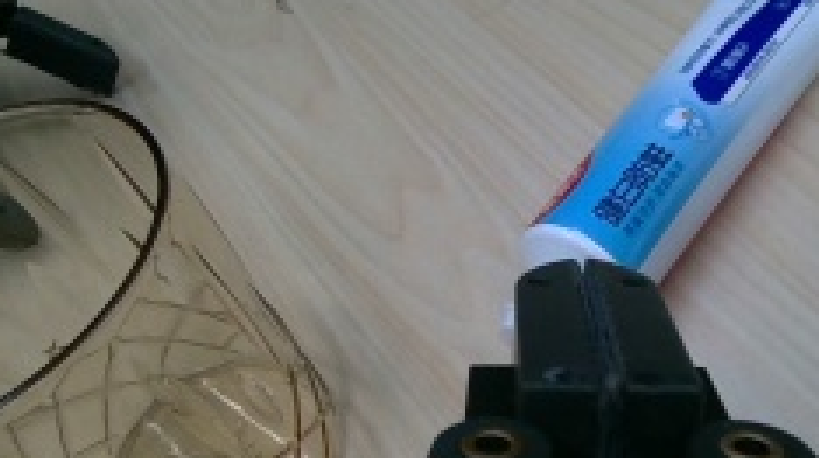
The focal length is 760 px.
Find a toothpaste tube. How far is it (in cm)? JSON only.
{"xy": [624, 215], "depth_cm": 19.9}
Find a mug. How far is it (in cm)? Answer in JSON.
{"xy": [43, 382], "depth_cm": 11.8}
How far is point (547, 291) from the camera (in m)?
0.103
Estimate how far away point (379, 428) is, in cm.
21.3
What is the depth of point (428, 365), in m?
0.222
